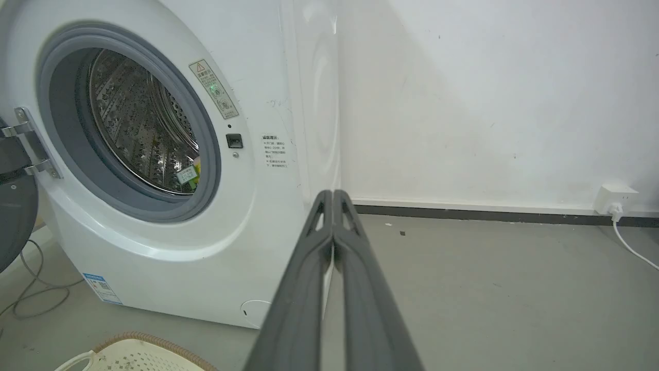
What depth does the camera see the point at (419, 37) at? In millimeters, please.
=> 690
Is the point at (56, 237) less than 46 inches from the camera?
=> Yes
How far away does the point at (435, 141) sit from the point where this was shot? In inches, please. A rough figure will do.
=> 32
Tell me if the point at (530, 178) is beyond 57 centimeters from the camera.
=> Yes
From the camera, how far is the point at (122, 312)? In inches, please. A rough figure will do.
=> 26
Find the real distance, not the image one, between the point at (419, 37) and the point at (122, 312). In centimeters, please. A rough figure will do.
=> 111
